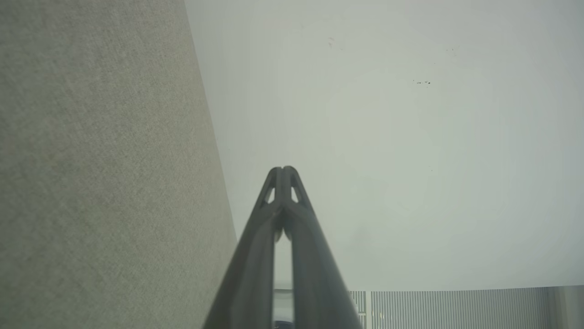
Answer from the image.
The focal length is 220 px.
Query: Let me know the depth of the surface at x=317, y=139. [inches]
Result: Roughly 26.9 in.
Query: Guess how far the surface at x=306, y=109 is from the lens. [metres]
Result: Roughly 0.632 m.
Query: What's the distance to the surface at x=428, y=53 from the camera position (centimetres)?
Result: Roughly 52.6 cm.
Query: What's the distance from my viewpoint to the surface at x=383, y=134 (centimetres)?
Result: Roughly 64.4 cm.
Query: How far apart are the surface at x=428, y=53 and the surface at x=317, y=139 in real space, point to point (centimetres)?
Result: Roughly 35.4 cm.
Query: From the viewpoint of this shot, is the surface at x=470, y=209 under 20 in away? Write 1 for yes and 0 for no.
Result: 0
